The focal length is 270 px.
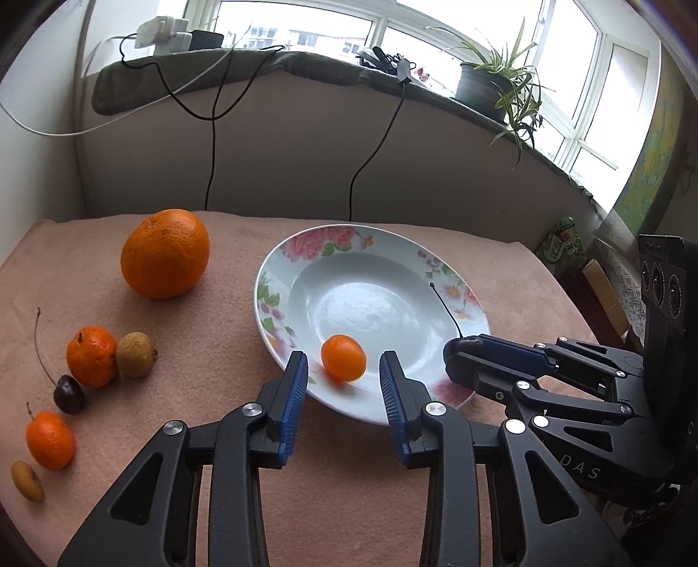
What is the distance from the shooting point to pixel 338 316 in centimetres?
20.0

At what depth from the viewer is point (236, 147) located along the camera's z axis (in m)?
0.32

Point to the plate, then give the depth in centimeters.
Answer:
(349,244), 23.6 centimeters

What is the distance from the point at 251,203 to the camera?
0.39 m

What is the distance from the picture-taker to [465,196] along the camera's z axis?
494 mm

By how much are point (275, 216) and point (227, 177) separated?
10.5 cm

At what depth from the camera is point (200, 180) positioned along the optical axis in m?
0.34

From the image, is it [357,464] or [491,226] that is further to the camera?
[491,226]

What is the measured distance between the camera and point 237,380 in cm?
14.9

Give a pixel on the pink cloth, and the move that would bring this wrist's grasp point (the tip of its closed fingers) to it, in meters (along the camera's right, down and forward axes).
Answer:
(502, 271), offset (0.223, -0.061, 0.199)

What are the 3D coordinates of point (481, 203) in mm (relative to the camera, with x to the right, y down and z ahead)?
(307, -192, 521)

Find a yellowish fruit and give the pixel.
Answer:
(27, 481)

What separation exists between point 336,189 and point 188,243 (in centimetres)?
30.4

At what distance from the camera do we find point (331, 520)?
101 millimetres

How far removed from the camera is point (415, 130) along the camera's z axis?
373mm

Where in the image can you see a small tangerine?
(92, 356)

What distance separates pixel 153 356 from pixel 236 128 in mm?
318

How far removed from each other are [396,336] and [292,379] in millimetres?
119

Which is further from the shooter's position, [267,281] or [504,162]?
[504,162]

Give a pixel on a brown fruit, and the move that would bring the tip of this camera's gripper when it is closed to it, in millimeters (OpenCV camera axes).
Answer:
[135, 353], offset (-121, 3, -11)

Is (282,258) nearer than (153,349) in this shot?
No

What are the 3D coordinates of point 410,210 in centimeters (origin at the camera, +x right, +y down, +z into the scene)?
(12.7, -15.3, 48.6)
